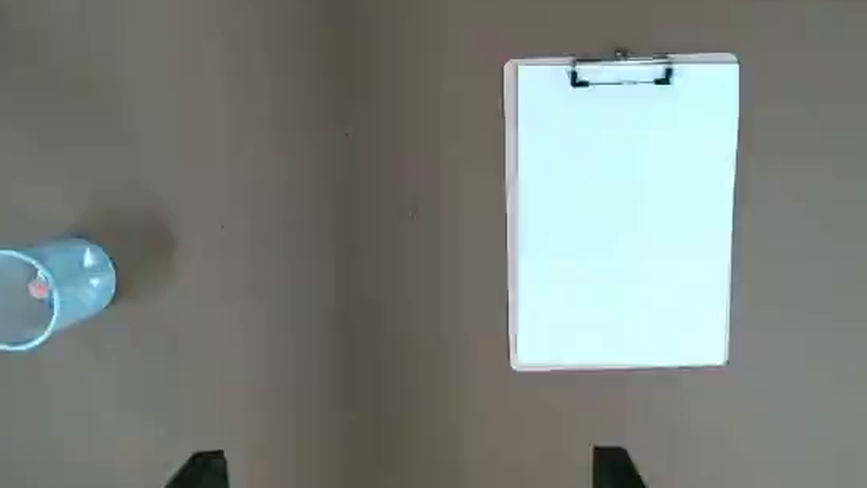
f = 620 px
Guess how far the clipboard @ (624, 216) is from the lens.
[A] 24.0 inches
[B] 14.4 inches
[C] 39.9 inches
[A]
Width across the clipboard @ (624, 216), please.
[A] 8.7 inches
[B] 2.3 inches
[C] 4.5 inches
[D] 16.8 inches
[A]
